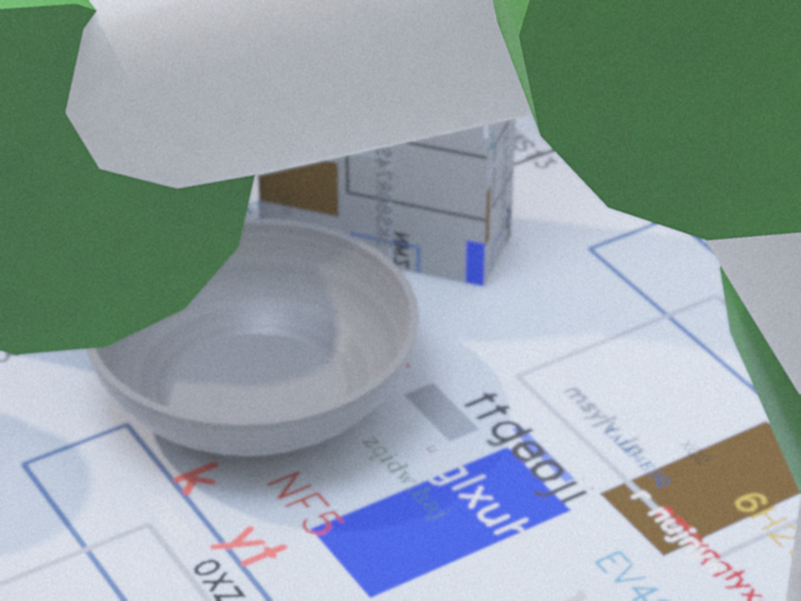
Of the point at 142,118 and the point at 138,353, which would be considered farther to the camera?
the point at 138,353

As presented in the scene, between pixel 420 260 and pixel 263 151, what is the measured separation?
39.5 centimetres

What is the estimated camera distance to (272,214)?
0.882m

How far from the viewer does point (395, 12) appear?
42.9 cm

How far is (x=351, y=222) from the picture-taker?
2.857ft

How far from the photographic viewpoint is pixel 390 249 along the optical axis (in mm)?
872

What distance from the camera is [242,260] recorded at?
0.843 m

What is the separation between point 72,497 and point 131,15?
336 millimetres

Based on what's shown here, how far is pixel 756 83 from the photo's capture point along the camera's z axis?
15.34 inches

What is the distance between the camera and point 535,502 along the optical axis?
0.772m

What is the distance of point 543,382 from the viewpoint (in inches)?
32.41

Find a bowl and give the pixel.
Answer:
(270, 345)

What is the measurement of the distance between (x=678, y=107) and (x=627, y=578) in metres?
0.375

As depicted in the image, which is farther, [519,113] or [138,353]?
[138,353]

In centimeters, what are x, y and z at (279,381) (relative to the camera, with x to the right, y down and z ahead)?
(-4.3, 2.9, 81.7)

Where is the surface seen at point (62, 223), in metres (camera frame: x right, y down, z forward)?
(-0.074, -0.017, 0.504)

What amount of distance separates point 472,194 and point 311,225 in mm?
60
